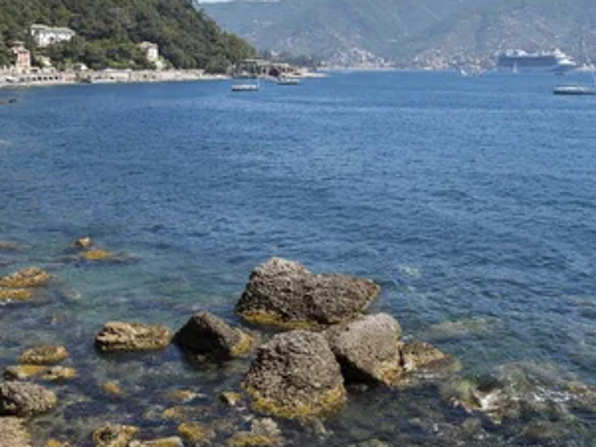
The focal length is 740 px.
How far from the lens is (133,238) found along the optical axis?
4468 cm

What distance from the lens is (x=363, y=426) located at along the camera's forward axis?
21.8 metres

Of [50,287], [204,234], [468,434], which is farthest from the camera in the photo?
[204,234]

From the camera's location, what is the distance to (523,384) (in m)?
24.1

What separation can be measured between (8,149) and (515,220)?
57.1 metres

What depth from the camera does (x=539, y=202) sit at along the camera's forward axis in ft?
176

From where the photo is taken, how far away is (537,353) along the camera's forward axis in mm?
26776

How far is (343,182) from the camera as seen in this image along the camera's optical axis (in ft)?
209

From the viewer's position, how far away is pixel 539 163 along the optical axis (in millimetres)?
73983

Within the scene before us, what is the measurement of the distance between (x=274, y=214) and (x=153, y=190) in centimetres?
1360

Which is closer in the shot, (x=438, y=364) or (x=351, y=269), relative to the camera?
(x=438, y=364)

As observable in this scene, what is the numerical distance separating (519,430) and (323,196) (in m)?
37.4

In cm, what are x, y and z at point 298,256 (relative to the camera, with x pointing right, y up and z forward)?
(7, -177, 4053)

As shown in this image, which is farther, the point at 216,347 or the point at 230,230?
the point at 230,230

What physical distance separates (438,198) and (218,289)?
85.3 ft

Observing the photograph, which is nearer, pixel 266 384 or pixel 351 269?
pixel 266 384

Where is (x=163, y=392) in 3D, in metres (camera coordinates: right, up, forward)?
(-4.17, -5.33, 24.20)

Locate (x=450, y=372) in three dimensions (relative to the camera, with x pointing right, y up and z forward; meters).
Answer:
(5.26, -5.15, 25.25)

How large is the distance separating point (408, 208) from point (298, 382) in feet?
101

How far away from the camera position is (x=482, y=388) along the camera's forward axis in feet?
78.7

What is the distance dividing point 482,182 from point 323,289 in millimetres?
36351

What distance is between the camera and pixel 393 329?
25.8 meters

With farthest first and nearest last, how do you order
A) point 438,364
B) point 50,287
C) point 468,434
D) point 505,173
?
point 505,173, point 50,287, point 438,364, point 468,434
